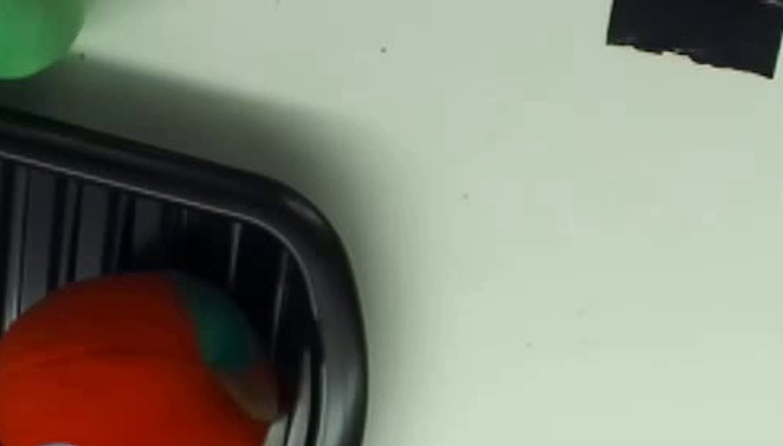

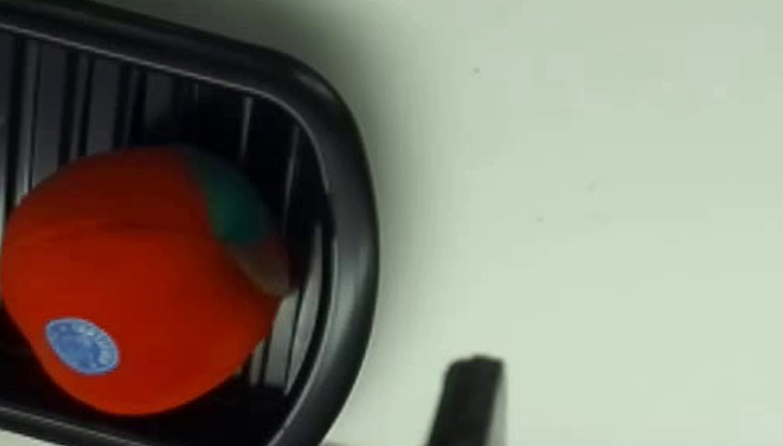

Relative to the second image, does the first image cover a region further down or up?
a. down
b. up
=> b. up
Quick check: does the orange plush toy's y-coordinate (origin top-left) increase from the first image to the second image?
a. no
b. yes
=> a. no
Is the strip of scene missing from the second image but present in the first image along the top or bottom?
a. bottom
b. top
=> b. top
